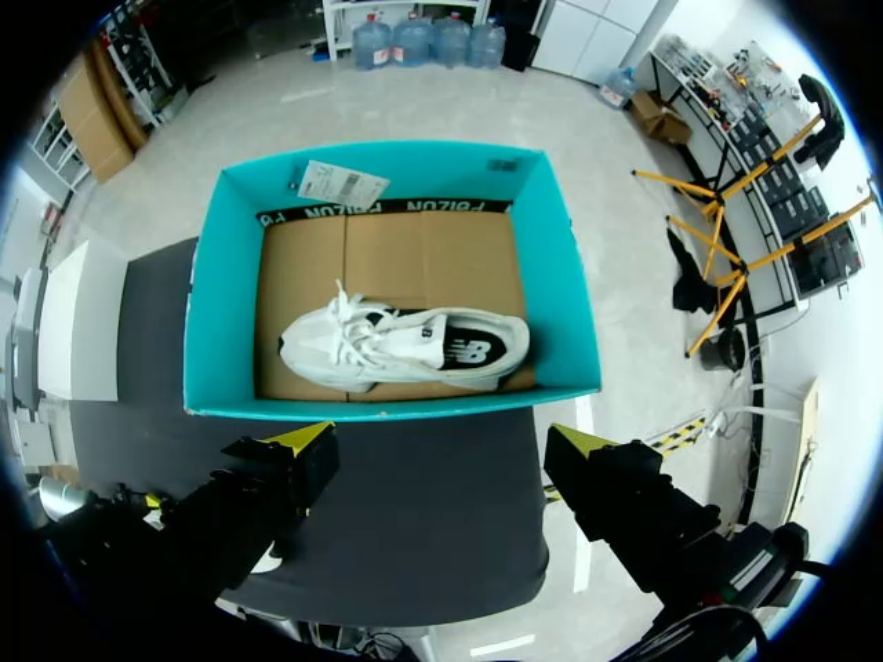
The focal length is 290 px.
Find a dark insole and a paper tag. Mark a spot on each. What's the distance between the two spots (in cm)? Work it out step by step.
Dark insole: pixel (471, 348), depth ≈ 30.7 cm
Paper tag: pixel (326, 182), depth ≈ 32.1 cm
Gap across the image ≈ 27.3 cm
Depth gap = 32.1 − 30.7 = 1.4 cm
Total distance = √(gap across the image² + depth gap²) = √(27.3² + 1.4²) = 27.3 cm
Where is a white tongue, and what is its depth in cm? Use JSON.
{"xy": [421, 344], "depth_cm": 27.3}
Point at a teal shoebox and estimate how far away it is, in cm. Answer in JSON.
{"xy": [433, 175], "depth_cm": 33.7}
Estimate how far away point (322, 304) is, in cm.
37.7
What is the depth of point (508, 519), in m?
0.347
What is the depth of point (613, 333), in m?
1.280
